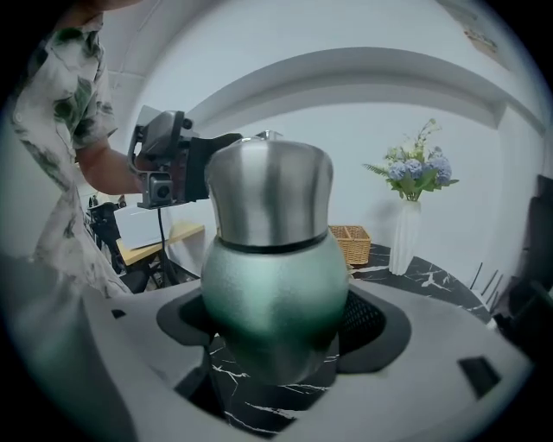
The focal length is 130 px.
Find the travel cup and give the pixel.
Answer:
(275, 284)

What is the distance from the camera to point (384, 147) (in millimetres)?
418

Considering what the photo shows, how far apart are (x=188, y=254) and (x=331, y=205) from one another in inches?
58.45

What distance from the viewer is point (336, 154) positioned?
19.92 inches

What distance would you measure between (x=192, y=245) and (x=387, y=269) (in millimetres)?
1472

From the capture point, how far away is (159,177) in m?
0.134

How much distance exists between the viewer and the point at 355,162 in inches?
19.03

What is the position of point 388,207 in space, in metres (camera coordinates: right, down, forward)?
(0.479, -0.036, 0.467)

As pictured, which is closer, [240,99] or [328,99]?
[328,99]

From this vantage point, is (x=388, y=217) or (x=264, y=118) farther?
(x=264, y=118)

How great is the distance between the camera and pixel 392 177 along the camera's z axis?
236 millimetres

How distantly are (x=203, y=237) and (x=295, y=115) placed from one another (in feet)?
3.637

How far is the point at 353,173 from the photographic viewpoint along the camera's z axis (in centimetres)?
49.8

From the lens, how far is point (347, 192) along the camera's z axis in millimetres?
525

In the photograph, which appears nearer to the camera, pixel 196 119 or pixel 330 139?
pixel 330 139

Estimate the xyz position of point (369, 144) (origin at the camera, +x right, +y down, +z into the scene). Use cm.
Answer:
(38.2, -29.8, 44.1)

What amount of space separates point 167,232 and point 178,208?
54.4cm

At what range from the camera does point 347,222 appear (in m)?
0.553
